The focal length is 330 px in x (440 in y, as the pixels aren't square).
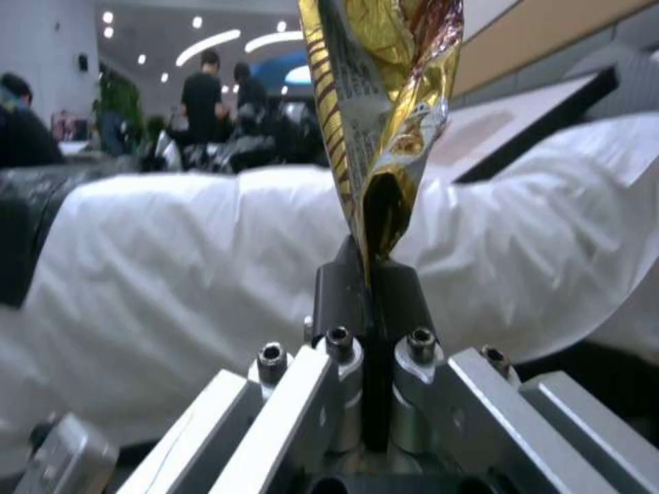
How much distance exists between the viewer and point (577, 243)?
467mm

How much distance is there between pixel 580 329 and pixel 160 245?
60.5 centimetres

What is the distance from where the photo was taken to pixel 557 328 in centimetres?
47.5

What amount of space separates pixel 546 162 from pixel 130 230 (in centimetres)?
62.5

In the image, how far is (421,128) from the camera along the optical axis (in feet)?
0.368

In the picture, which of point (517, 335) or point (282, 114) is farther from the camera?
point (282, 114)

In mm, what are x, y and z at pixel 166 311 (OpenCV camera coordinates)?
(-230, 68, 466)

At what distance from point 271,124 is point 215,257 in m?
0.799

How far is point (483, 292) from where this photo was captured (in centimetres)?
46.3

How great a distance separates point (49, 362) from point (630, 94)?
3.118 ft

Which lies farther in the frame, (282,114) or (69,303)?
(282,114)

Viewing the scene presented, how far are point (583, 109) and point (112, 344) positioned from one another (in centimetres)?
78.8

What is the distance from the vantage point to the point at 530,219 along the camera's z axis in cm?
47.4

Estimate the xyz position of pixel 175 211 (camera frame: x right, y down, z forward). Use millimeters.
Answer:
(-224, -38, 479)

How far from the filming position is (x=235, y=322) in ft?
1.535

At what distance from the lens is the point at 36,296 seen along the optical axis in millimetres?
453

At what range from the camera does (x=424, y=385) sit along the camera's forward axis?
8.5 centimetres

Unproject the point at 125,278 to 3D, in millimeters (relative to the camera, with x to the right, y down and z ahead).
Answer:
(-288, 33, 465)

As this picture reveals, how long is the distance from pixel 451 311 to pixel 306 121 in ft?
3.011

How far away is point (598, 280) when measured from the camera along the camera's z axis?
466 mm

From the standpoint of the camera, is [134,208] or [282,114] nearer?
[134,208]
